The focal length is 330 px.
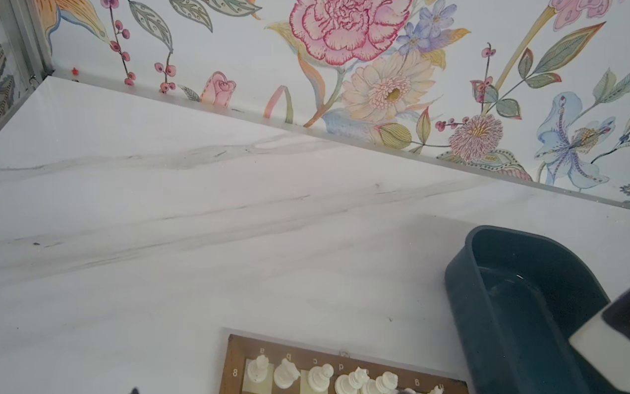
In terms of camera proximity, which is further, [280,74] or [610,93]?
[610,93]

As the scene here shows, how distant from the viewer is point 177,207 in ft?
1.252

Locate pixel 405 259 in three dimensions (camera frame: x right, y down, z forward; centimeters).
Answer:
(11.2, 7.7, 44.5)

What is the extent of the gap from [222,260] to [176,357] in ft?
0.349

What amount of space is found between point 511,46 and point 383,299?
0.402 m

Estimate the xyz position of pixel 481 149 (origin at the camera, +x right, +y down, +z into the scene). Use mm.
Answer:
(294, -77, 660)

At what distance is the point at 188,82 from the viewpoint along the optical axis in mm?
530

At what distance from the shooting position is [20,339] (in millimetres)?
245

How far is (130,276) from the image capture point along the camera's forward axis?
0.311 metres

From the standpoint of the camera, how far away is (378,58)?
536mm

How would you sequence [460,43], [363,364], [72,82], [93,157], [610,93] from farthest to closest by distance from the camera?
1. [610,93]
2. [460,43]
3. [72,82]
4. [93,157]
5. [363,364]

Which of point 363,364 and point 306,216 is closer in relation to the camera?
point 363,364

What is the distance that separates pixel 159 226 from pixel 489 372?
1.200 ft

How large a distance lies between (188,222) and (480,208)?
0.446 metres

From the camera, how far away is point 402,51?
532mm

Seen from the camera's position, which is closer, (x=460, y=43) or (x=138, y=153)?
(x=138, y=153)

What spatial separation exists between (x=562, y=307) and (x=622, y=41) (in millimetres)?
370

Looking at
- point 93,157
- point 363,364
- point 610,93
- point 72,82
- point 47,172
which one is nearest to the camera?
point 363,364

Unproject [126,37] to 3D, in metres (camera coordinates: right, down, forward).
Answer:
(-0.282, -0.220, 0.477)

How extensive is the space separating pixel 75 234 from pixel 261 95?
1.129 feet

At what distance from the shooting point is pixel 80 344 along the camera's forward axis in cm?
25.8

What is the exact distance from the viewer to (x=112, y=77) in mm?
513

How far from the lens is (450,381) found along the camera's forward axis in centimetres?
33.9
